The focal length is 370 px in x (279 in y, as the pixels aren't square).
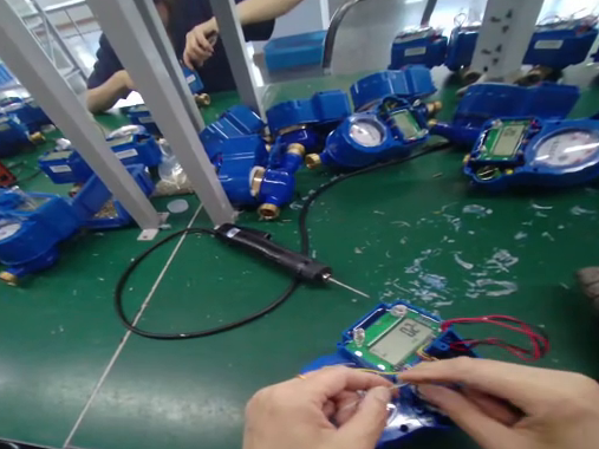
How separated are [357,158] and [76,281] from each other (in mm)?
510

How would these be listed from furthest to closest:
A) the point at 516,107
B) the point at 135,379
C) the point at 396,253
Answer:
the point at 516,107
the point at 396,253
the point at 135,379

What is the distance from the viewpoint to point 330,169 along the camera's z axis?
681 millimetres

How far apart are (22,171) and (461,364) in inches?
40.86

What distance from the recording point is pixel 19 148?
99.5 cm

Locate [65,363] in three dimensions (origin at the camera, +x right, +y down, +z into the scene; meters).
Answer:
(-0.280, 0.220, 0.385)

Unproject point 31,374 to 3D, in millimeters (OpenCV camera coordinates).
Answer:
(-320, 236, 377)

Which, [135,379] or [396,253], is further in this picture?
[396,253]

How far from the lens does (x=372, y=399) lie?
20.0cm

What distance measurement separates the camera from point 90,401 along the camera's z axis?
341 mm

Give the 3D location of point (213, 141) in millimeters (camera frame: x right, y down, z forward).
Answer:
(-151, -183, 666)

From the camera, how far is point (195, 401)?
13.02 inches

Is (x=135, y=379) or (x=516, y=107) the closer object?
(x=135, y=379)

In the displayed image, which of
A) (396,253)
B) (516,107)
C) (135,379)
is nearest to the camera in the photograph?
(135,379)

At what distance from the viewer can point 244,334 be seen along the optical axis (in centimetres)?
40.0

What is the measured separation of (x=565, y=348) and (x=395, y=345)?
0.652 ft

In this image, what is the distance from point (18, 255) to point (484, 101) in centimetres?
74.8

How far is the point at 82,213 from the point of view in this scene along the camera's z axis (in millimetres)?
603

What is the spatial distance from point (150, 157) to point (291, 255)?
424 mm

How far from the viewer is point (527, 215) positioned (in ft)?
1.707

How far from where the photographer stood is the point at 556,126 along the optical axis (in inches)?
20.07

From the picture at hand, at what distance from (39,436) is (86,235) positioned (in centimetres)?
42.5
